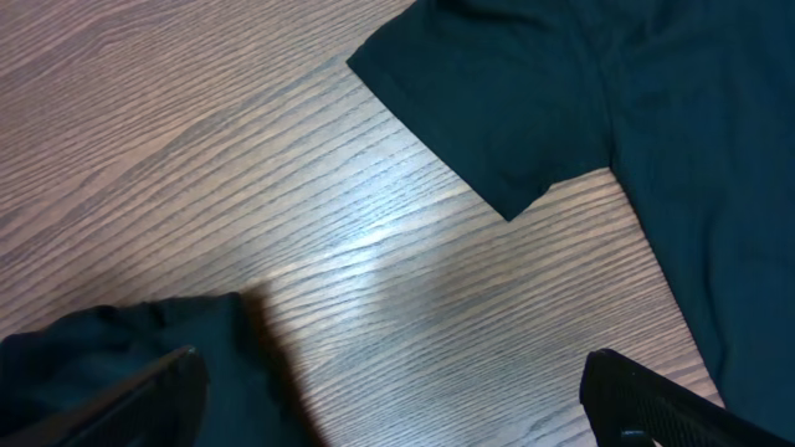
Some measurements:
| fingertip aim correction toward the black garment at (x=548, y=88) (centimeters; count right and up as positive) | 10.2, 4.1 |
| TCP correction for the sleeve at (x=478, y=68) (centimeters; positive means right and up) | 5.6, 5.2 |
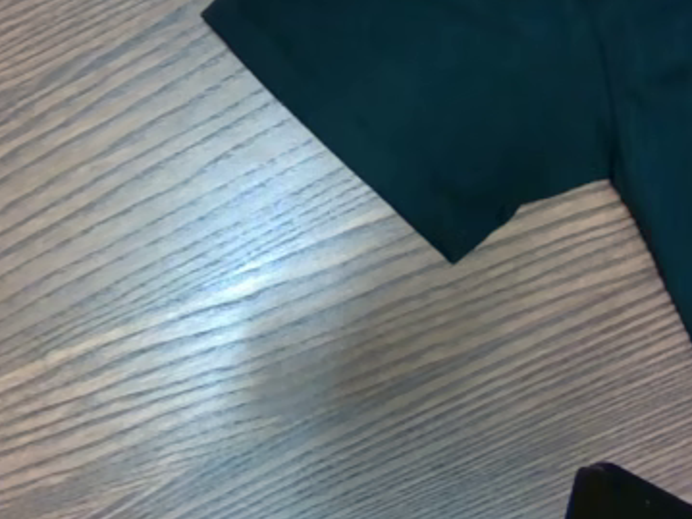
| fingertip aim correction toward the black garment at (x=515, y=58) (centimeters; count right and up as positive) | 10.2, 4.1 |
| TCP correction for the sleeve at (x=407, y=27) (centimeters; use signs: + is right and up) | 5.6, 5.2 |
